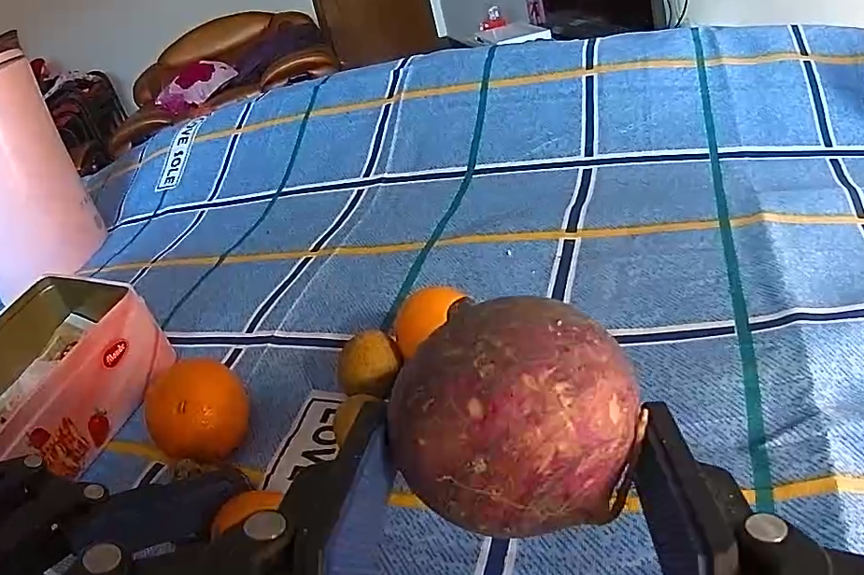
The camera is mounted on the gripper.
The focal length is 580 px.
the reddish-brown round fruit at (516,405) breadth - 4.7 cm
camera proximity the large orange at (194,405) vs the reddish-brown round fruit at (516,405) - the reddish-brown round fruit
